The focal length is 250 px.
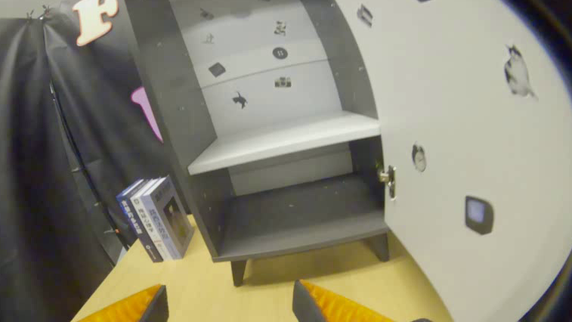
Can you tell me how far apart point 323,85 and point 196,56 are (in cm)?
35.6

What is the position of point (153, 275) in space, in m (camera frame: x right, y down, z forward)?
(-0.370, 0.375, 0.561)

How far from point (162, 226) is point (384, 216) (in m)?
0.57

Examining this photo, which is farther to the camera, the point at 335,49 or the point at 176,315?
the point at 335,49

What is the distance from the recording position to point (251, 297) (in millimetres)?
456

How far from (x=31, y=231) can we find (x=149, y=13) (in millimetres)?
877

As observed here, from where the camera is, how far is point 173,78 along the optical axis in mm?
429

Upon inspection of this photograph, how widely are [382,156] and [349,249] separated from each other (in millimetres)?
285

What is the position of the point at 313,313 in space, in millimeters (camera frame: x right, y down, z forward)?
(18, 83, 99)

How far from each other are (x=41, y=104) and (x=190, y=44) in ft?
2.17

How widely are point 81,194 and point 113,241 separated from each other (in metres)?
0.29

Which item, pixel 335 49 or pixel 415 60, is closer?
pixel 415 60

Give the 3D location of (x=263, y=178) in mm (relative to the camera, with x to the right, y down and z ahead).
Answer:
(-64, 58, 705)

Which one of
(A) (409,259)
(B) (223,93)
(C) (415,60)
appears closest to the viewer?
(C) (415,60)

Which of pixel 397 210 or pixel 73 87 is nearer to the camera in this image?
pixel 397 210

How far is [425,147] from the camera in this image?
0.885 ft

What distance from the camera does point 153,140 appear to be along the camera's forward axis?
79.6 cm

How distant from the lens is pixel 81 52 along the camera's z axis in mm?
646

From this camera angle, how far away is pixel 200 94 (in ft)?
1.99

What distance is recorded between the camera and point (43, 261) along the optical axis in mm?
481

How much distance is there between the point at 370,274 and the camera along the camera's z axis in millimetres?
468

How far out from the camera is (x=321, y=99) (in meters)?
0.65

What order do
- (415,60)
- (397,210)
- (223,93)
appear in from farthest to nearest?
1. (223,93)
2. (397,210)
3. (415,60)
